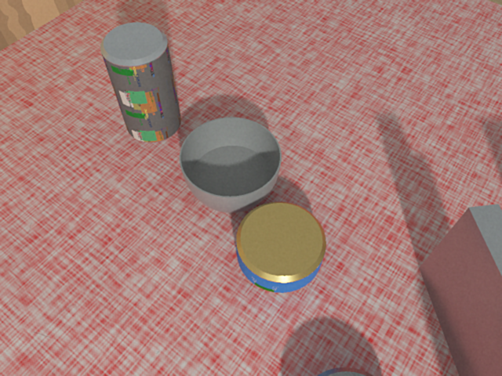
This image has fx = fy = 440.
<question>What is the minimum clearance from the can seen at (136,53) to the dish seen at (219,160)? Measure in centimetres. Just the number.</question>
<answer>4.0</answer>
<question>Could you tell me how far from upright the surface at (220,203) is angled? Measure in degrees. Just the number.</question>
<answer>6</answer>
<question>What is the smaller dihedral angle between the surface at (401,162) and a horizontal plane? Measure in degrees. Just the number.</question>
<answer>0</answer>
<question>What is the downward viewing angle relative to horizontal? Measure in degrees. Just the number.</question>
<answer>56</answer>
